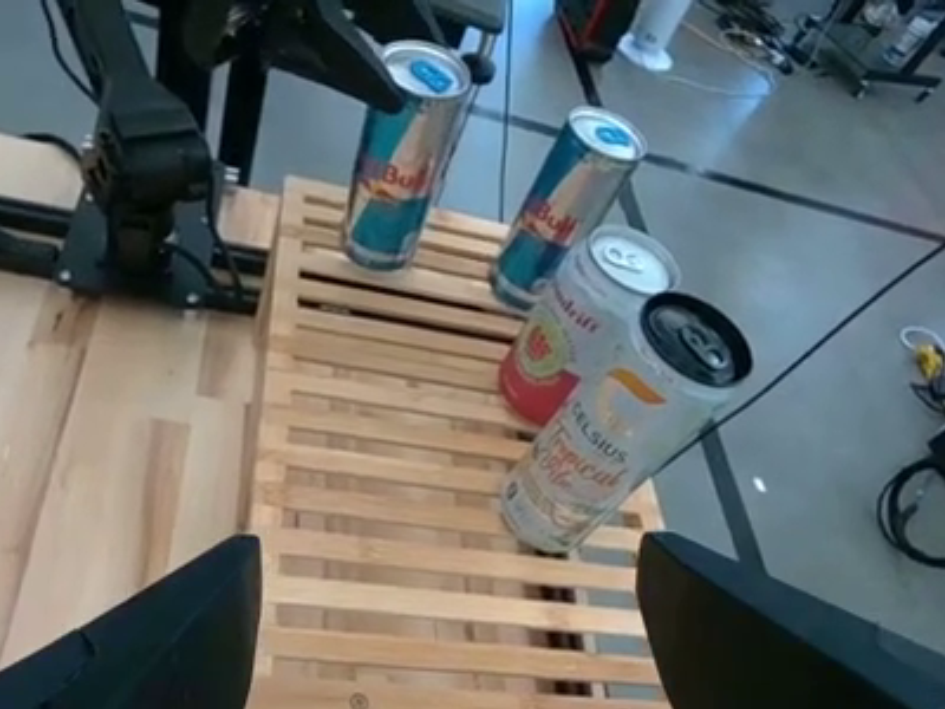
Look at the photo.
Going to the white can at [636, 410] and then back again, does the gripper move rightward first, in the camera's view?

yes

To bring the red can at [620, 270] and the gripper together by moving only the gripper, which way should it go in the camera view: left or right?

right

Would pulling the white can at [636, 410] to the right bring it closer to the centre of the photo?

no

